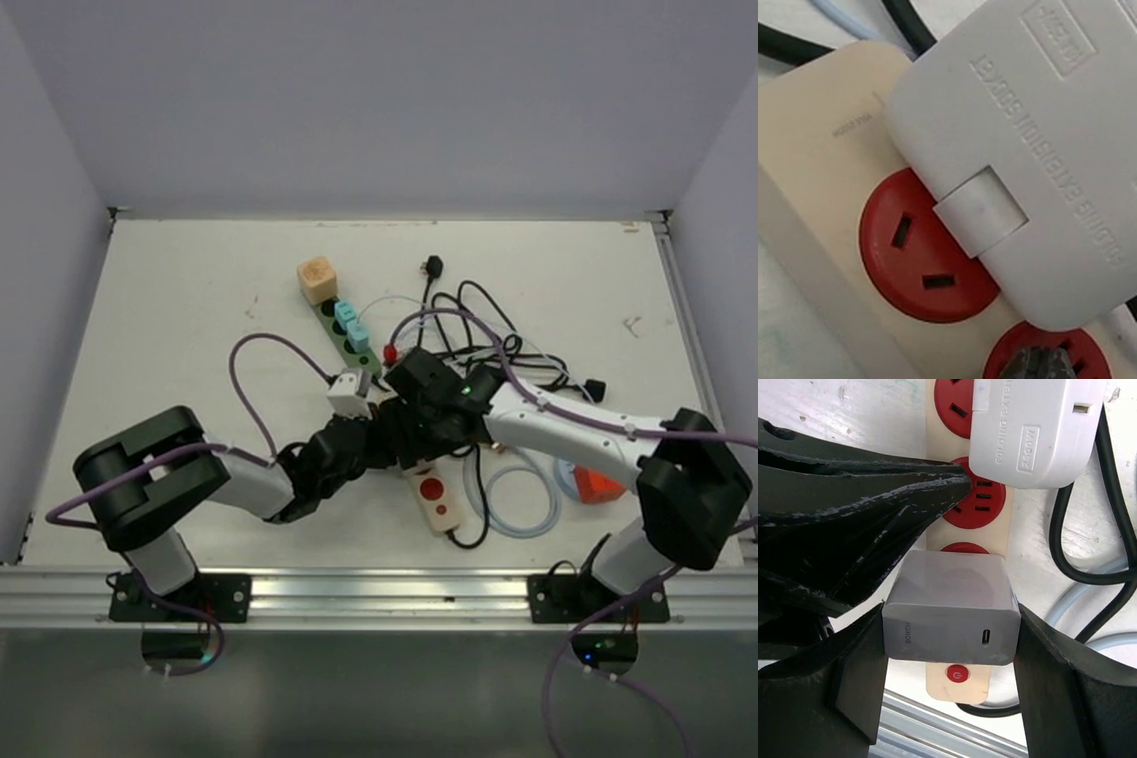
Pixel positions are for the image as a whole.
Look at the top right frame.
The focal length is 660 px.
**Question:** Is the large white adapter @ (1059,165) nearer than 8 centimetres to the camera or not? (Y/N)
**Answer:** N

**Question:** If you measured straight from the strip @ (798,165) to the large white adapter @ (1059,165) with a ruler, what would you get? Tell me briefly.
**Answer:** The Euclidean distance from the strip @ (798,165) to the large white adapter @ (1059,165) measures 5.4 centimetres.

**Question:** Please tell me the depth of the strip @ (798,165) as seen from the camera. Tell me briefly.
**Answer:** In camera coordinates, the strip @ (798,165) has a depth of 14.5 centimetres.

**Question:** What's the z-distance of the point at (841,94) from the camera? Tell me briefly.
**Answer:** The distance from the camera to the point at (841,94) is 15.2 centimetres.

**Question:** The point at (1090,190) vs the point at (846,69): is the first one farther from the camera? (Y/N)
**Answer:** N

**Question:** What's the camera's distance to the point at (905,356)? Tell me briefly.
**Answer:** From where the picture was taken, the point at (905,356) is about 14.3 centimetres away.

